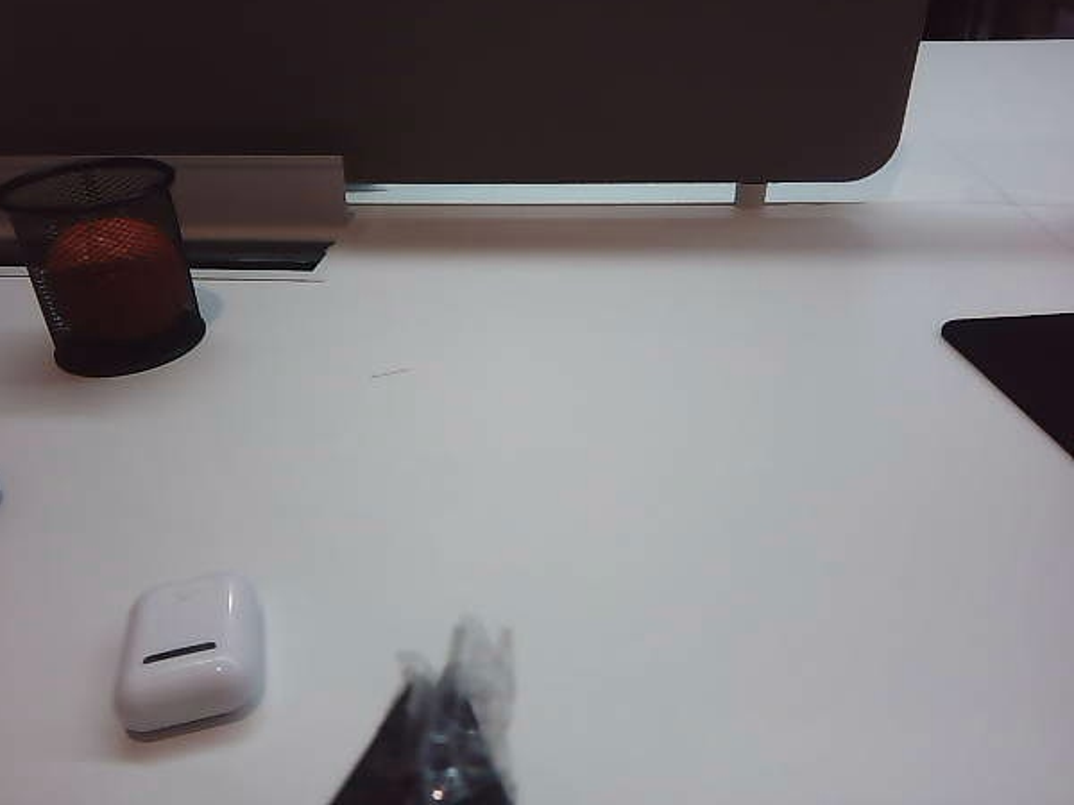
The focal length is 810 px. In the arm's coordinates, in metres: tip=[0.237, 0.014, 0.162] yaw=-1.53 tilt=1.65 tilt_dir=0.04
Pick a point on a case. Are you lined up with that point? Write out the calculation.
Case: at (190, 652)
Where the gripper would land if lowered vertically: below the image
Error right in the image ≈ -0.101 m
Error up in the image ≈ 0.121 m
Image right, in the arm's axes = (cos(yaw), sin(yaw)) = (cos(-1.53), sin(-1.53)) = (0.041, -0.999)
Image up, in the arm's axes = (-sin(yaw), cos(yaw)) = (0.999, 0.041)
Move = error right × image right + error up × image up = -0.101 × (0.041, -0.999) + 0.121 × (0.999, 0.041) = (0.117, 0.106) m
Goal = tip + move = (0.237, 0.014) + (0.117, 0.106) = (0.354, 0.120) m
Distance to move = √(0.117² + 0.106²) = 0.158 m
Lined up (within 0.02 m)? 0.158 ≥ 0.02, so no
